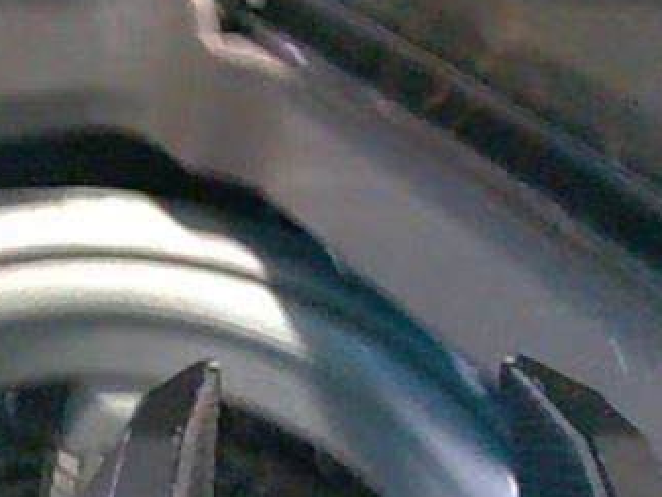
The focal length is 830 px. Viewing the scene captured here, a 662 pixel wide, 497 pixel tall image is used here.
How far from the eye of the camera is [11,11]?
356 millimetres

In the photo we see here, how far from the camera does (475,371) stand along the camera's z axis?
34.9 centimetres

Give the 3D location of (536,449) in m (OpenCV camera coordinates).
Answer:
(0.024, 0.024, 0.099)

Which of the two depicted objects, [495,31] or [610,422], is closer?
[610,422]

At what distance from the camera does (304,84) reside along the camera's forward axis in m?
0.371

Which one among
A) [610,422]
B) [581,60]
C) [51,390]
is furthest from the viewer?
[51,390]

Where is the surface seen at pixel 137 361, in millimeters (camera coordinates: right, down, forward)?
(-103, 60, 431)

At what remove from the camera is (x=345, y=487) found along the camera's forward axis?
18.17 inches

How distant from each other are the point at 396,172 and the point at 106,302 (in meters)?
0.168

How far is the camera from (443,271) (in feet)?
1.117

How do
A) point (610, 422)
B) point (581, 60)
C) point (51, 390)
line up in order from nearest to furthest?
point (610, 422) → point (581, 60) → point (51, 390)

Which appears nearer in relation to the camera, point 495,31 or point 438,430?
point 495,31

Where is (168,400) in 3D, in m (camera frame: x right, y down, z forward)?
(-0.019, 0.018, 0.097)

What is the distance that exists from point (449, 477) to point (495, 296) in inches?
5.93

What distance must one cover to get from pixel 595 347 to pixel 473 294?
0.052 m

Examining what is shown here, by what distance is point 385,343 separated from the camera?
434 millimetres

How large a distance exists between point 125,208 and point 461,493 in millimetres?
230

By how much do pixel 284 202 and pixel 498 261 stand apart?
4.39 inches

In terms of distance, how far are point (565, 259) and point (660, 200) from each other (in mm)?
40

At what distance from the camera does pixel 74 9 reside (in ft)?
1.233

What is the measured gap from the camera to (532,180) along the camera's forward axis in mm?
335

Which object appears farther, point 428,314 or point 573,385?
point 428,314

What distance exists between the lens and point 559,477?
3.60 inches
